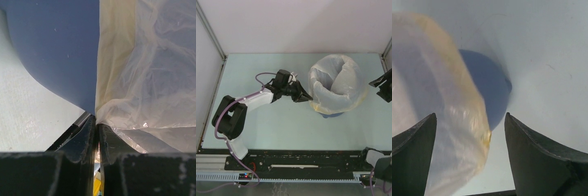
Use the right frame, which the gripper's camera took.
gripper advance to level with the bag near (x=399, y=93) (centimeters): 3.9
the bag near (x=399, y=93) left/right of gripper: left
